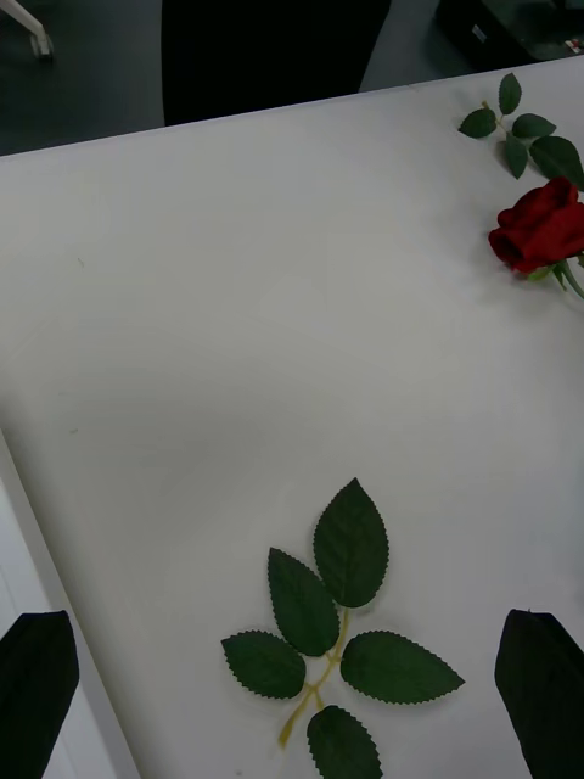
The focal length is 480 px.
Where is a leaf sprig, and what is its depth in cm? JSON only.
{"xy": [352, 550], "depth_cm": 27.5}
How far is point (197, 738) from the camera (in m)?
0.229
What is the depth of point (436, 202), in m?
0.440
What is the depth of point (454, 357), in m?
0.368
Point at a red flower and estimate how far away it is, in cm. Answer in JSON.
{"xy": [552, 223], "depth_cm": 37.8}
